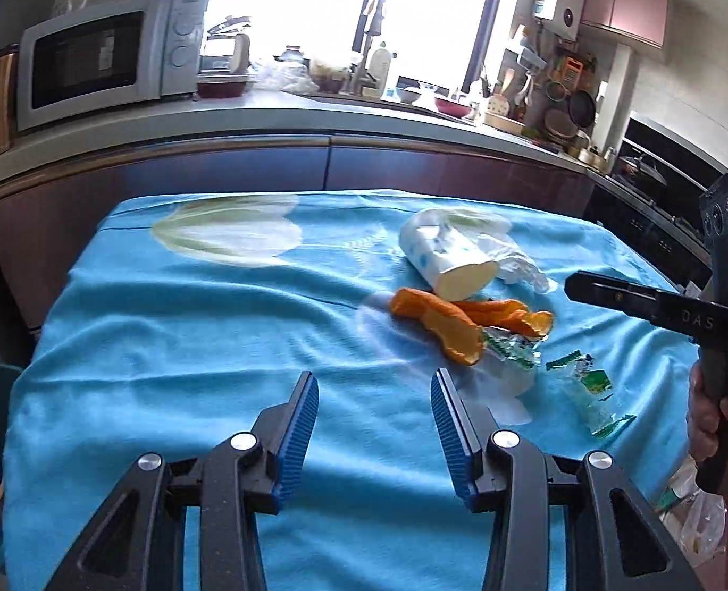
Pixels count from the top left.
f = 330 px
Do you think the crumpled white tissue located at (516, 266) or the blue tablecloth located at (183, 335) is closer to the camera? Tell me briefly.
The blue tablecloth is closest.

Say the depth of the tipped paper cup located at (447, 263). Answer in centimetres. Tell me briefly.
Looks like 25.4 cm.

Range to the kitchen counter located at (262, 117), in centimetres? Tell me briefly.
I'd say 50.1 cm.

What's the camera's distance to the spot at pixel (277, 96), in centimetres? Tell me briefly.
It's about 69.0 cm away.

Which sits further from the lens, the spot at pixel (152, 130) or the spot at pixel (398, 241)? Tell me briefly.
The spot at pixel (152, 130) is further.

